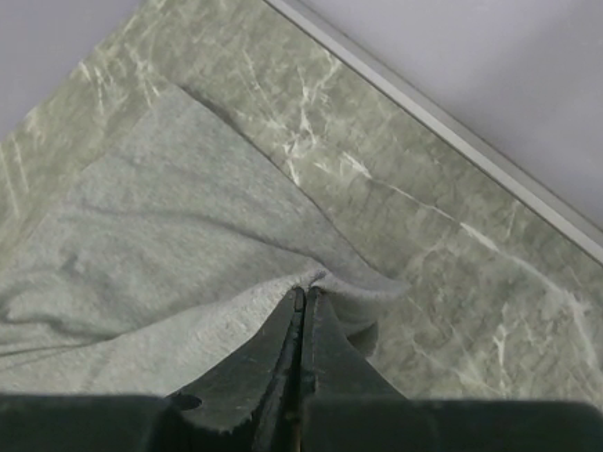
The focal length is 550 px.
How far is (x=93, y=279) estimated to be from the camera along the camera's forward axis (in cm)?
47.5

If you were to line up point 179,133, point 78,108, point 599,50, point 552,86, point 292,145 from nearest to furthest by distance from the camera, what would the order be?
point 599,50 → point 552,86 → point 292,145 → point 179,133 → point 78,108

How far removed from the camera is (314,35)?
1.607ft

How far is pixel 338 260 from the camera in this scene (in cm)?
41.2

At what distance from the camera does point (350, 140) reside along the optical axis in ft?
1.447

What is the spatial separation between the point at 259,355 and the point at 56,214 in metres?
0.466

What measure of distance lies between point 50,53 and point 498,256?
45.5cm

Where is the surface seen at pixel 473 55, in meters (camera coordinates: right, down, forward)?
(0.116, -0.114, 0.361)

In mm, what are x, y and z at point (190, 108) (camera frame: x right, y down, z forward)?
(-100, -106, 500)

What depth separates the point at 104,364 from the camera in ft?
1.463

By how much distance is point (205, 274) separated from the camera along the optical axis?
444 mm

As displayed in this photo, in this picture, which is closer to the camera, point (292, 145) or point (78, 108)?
point (292, 145)

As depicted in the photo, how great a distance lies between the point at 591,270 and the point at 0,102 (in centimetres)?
54.0

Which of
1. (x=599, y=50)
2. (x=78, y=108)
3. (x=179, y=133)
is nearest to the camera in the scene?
(x=599, y=50)

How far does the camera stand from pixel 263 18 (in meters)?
0.505

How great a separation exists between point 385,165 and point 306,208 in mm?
71

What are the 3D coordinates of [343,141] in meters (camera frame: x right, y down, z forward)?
(0.035, -0.068, 0.442)

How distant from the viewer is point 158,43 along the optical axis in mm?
534

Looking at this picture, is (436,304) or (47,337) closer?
(436,304)

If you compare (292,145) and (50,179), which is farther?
(50,179)

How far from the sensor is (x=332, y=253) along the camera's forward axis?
41.5 centimetres

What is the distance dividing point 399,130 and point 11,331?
375 millimetres

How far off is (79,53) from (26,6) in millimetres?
69
